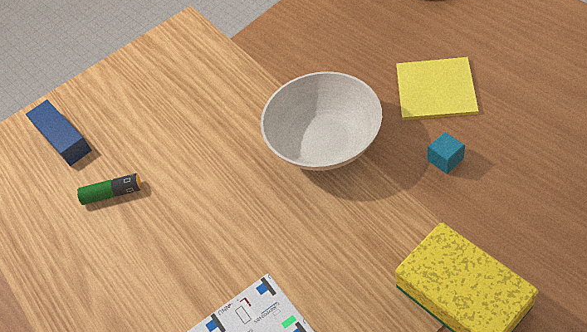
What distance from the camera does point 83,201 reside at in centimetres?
73.8

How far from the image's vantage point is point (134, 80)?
859 mm

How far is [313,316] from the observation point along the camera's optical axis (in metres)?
0.63

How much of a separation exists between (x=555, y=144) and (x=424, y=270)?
0.761ft

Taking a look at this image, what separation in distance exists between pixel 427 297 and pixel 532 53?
36.9cm

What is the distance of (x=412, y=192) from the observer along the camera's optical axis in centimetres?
69.6

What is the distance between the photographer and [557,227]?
646 millimetres

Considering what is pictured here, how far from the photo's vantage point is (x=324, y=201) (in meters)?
0.70

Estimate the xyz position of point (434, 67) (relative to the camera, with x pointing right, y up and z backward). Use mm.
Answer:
(175, 122, -788)

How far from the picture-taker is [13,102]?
2025 mm

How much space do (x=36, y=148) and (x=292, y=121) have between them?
0.33 meters

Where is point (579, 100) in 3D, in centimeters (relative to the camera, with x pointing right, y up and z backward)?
(33.0, 7.6, -73.3)

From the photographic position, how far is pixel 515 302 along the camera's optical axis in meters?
0.57

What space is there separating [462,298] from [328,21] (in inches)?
17.52

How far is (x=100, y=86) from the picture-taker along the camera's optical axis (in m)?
0.86

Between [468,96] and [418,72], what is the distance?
0.07 meters

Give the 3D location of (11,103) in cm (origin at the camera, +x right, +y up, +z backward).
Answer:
(-89.6, 19.9, -202.4)
